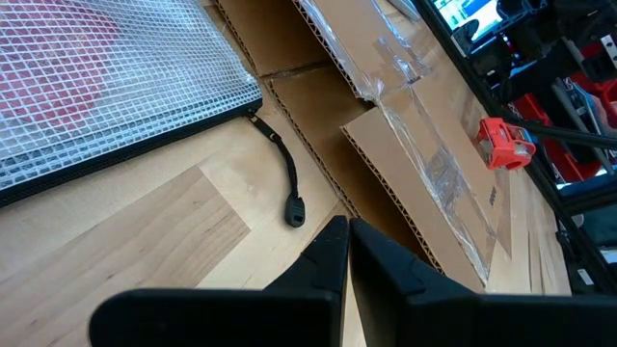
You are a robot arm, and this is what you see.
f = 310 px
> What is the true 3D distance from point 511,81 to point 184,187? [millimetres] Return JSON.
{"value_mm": 1156}
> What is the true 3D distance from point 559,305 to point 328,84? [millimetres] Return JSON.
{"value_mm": 249}
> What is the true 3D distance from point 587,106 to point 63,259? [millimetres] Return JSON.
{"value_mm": 1373}
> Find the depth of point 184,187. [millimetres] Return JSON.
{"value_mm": 141}
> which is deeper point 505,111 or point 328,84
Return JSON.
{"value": "point 505,111"}
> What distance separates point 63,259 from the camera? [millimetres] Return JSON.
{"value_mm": 102}
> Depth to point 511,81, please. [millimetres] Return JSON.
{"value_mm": 1000}
